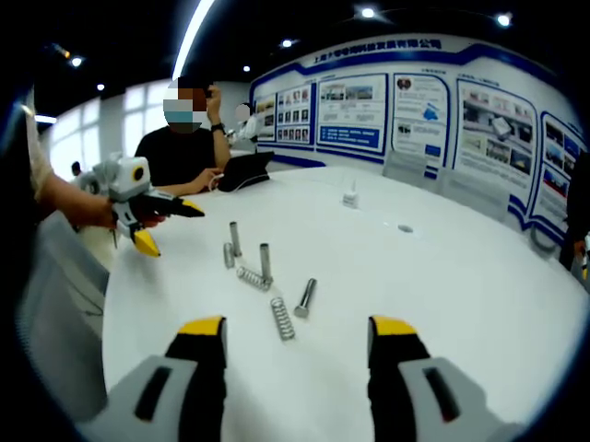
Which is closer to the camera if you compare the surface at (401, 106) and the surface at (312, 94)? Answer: surface at (401, 106)
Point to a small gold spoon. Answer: No small gold spoon visible
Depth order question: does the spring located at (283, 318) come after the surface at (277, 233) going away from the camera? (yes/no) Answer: No
